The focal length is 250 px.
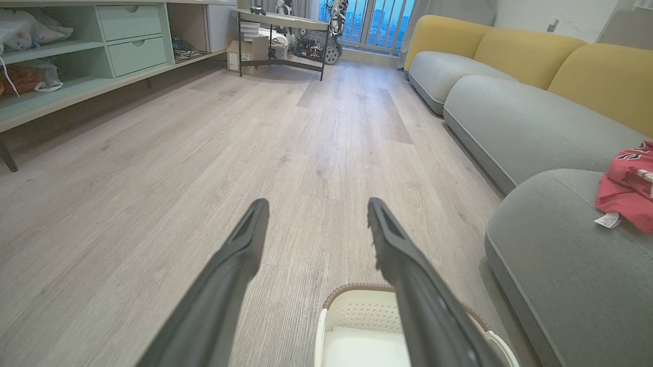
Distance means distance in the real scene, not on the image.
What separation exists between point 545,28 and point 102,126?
10.763 feet

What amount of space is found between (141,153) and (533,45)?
254.6cm

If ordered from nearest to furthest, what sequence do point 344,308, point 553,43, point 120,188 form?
point 344,308 → point 120,188 → point 553,43

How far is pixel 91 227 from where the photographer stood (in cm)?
67.3

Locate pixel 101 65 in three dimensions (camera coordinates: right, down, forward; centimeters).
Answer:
(-100.1, -49.5, 107.5)

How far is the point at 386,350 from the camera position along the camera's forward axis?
0.464 m

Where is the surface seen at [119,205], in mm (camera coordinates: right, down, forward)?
(-632, 94, 753)

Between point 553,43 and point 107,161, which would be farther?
point 553,43

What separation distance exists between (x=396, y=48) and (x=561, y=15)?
2.034 meters

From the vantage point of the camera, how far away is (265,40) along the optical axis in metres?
2.188

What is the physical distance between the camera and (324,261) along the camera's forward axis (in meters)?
0.684

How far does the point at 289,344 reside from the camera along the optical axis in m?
0.503

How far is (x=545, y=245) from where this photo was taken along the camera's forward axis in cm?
49.8

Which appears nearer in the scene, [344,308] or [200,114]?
[344,308]

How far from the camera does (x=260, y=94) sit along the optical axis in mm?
1778

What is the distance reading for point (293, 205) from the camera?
33.67 inches

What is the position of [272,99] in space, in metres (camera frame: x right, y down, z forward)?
(-0.358, -0.534, 1.737)

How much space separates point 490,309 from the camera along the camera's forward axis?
0.624 meters

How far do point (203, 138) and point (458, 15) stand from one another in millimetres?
3399

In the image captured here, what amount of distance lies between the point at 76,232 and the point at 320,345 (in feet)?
2.433

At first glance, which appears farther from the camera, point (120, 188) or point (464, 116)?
point (464, 116)

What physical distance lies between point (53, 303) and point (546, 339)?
3.332 feet

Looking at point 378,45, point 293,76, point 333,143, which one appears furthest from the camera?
point 378,45
